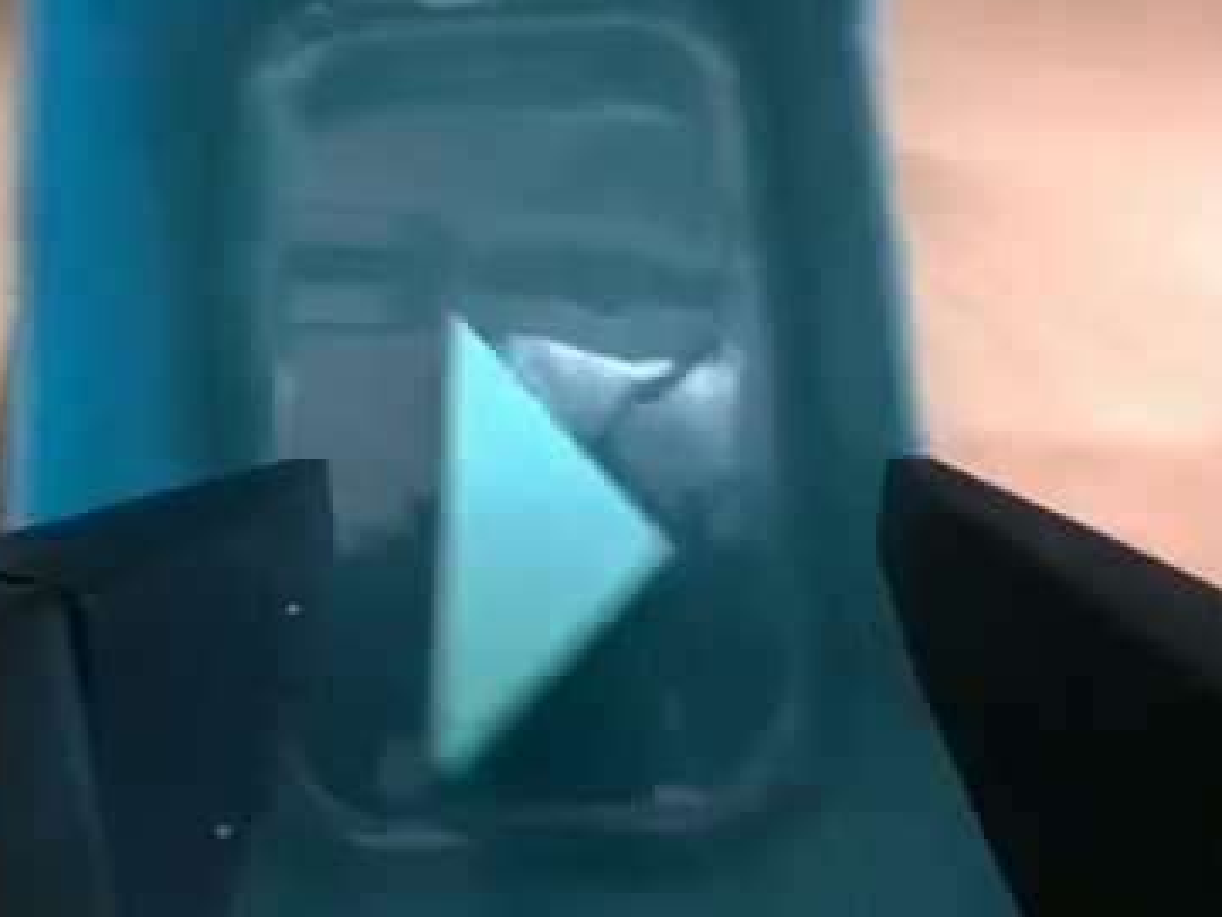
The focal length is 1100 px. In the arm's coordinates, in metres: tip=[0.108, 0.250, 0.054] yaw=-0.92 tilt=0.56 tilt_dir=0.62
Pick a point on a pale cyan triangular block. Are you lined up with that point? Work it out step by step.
Pale cyan triangular block: at (551, 548)
Spot straight below the gripper: (571, 526)
Offset right in the image ≈ -0.002 m
Offset up in the image ≈ -0.003 m
Image right, in the arm's axes = (cos(yaw), sin(yaw)) = (cos(-0.92), sin(-0.92)) = (0.606, -0.796)
Image up, in the arm's axes = (-sin(yaw), cos(yaw)) = (0.796, 0.606)
Move = offset right × image right + offset up × image up = -0.002 × (0.606, -0.796) + (-0.003) × (0.796, 0.606) = (-0.004, 0.000) m
New position = tip + move = (0.108, 0.250) + (-0.004, 0.000) = (0.104, 0.250) m
Length of the move = √((-0.004)² + 0.000²) = 0.004 m
Lined up (within 0.02 m)? 0.004 < 0.02, so yes
